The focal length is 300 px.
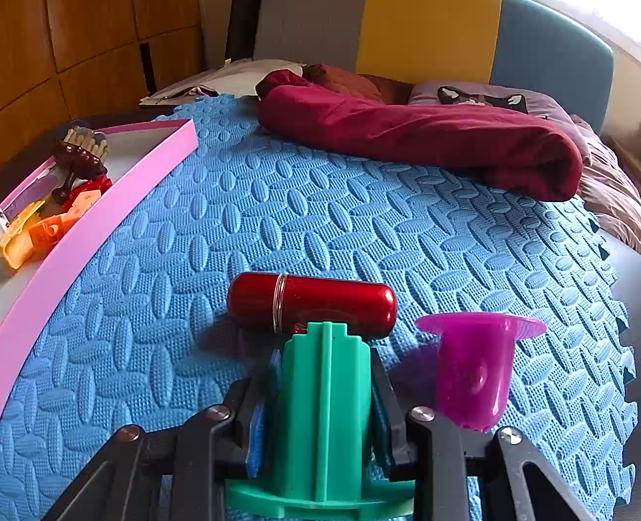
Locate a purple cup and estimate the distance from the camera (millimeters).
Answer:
[473,365], 93 millimeters

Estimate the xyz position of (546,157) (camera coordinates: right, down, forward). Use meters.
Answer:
(0.184, -0.087, 0.185)

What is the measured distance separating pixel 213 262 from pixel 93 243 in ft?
0.303

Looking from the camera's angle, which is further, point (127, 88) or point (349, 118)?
point (127, 88)

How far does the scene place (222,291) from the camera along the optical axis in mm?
152

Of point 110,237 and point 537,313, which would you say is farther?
point 110,237

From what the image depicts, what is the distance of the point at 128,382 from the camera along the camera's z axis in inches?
4.43

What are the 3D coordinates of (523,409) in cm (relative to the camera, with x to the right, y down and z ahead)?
(9.9, 7.1, 10.9)

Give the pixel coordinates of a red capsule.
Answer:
(311, 301)

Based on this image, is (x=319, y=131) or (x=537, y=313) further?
(x=319, y=131)

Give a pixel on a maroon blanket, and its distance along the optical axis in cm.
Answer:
(424, 140), 22.8 cm

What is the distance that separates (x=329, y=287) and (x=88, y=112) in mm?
1218

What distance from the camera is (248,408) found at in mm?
79

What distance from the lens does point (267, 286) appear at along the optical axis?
123mm

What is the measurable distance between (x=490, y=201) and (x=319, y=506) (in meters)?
0.247

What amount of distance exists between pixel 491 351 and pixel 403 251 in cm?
9.3

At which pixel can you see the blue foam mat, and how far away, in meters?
(277, 208), 0.200 meters

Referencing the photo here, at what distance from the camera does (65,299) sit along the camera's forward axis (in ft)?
0.462

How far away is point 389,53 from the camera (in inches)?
27.08

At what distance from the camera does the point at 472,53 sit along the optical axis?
588mm

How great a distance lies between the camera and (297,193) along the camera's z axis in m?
0.213
